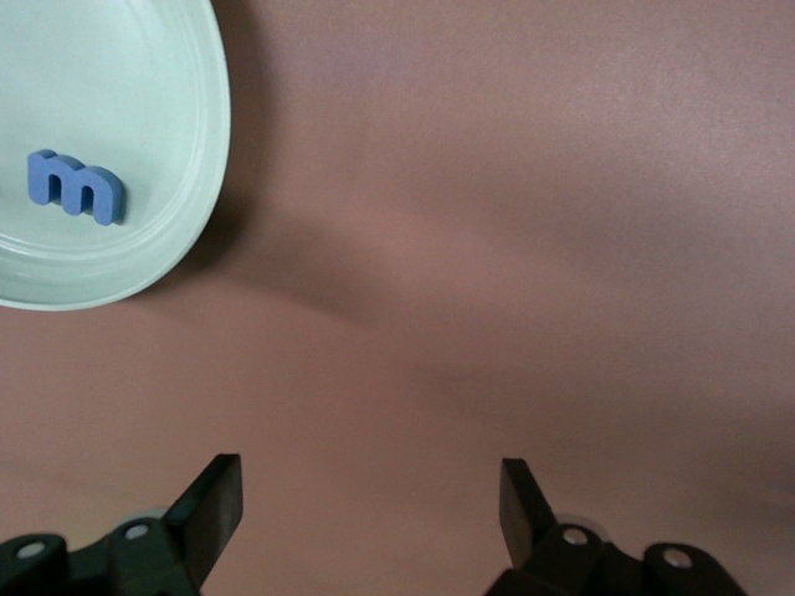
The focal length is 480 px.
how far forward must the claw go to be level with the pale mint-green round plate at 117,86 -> 4.8 cm
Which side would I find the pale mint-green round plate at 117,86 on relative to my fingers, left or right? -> left
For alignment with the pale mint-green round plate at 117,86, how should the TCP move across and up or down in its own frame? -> left 10.8 cm / up 14.9 cm
